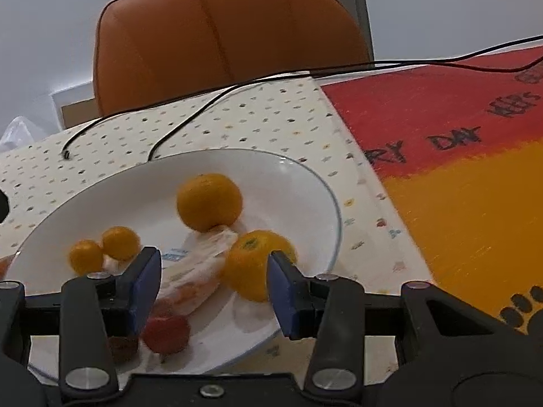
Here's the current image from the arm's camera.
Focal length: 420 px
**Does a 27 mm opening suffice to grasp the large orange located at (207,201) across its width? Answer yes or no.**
no

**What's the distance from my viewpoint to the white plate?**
Somewhere near 265 mm.

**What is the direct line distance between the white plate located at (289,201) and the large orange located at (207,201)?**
I'd say 52 mm.

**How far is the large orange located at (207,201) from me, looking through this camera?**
Approximately 271 mm.

